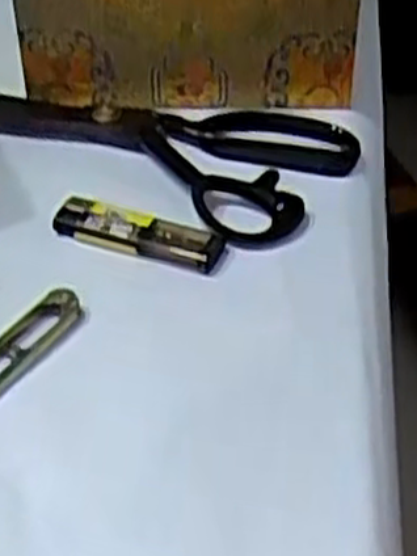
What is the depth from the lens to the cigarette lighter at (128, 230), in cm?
48.9
